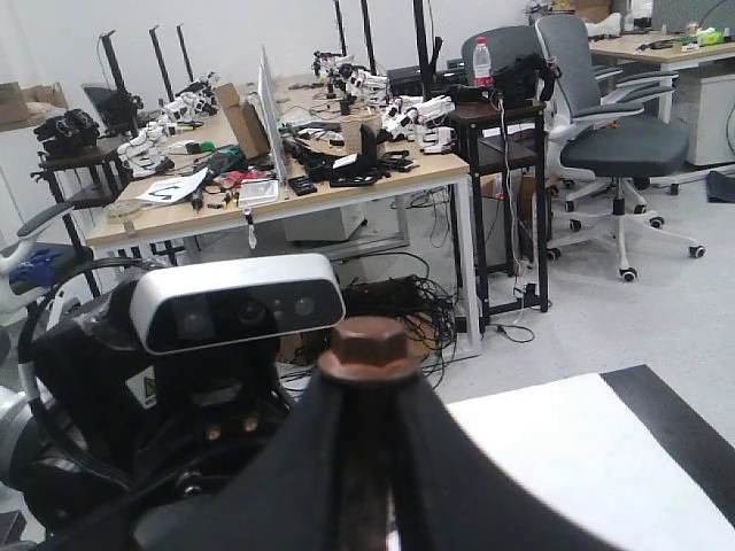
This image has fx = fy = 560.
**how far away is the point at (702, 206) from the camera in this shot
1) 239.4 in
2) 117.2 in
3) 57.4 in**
2

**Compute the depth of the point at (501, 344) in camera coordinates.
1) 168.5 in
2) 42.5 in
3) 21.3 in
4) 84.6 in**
4

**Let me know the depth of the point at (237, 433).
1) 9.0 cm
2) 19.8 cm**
2

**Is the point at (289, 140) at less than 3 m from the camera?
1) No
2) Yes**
2

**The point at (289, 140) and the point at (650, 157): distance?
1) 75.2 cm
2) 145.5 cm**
2

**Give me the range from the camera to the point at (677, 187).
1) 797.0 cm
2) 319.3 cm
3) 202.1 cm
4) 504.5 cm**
2

